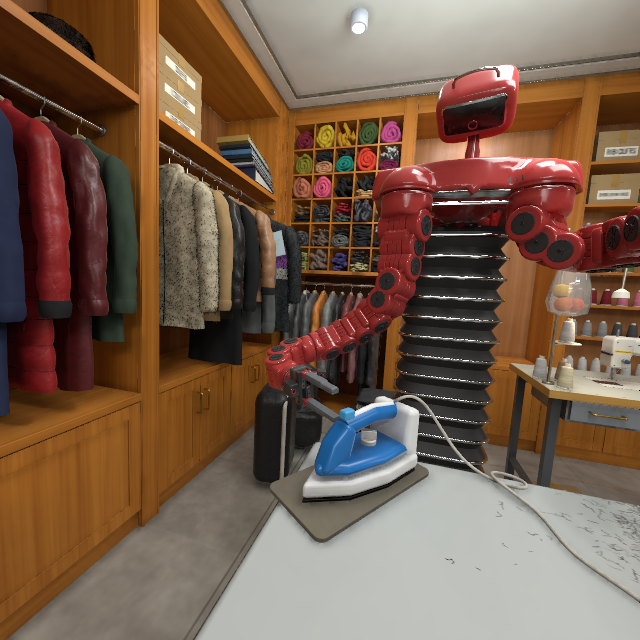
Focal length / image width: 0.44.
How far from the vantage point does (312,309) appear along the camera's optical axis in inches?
102.14

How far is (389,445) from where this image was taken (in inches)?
22.71

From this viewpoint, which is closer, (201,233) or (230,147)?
(201,233)

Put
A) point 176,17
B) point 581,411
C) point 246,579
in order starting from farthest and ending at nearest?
point 176,17 > point 581,411 > point 246,579

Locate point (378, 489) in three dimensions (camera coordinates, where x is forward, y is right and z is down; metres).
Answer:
(0.530, 0.103, 0.299)

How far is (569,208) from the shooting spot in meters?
0.737

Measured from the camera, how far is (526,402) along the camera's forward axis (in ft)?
7.498

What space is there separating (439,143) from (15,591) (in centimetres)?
359.6

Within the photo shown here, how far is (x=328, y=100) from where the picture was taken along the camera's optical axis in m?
2.427

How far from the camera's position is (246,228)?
1730mm

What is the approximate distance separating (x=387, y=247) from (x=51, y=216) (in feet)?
3.294

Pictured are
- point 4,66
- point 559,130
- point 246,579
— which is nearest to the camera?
point 246,579

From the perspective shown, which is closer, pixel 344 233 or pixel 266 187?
pixel 266 187

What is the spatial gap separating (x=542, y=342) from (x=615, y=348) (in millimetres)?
872

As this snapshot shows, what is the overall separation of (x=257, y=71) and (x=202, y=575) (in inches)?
112.61

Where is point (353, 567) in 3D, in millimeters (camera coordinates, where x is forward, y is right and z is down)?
(391, 44, 322)

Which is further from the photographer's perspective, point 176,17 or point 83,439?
point 176,17

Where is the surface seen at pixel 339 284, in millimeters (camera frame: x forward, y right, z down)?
(2736, 178, -323)

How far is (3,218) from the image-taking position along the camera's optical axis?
0.794 meters

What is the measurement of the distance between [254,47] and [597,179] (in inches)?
97.02

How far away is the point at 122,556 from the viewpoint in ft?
4.123

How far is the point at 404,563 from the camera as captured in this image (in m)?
0.400

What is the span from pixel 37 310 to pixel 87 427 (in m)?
0.465
